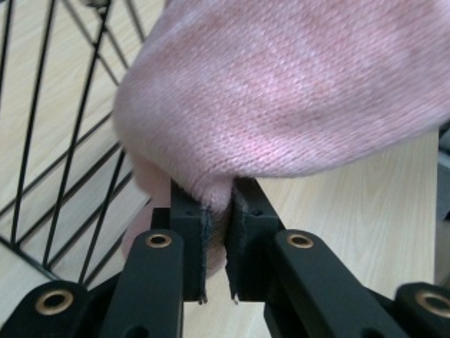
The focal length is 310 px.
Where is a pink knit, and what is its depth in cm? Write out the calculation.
Position in the image: (308, 86)
Endpoints: (115, 127), (434, 127)
Size in pixels = 434 − 115 = 319 px
Physical size ≈ 10.5 cm
Depth = focal length × physical size / size in pixels = 310 × 10.5 / 319 = 10.2 cm
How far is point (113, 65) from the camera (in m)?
0.391
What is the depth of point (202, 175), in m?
0.087
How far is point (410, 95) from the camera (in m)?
0.096
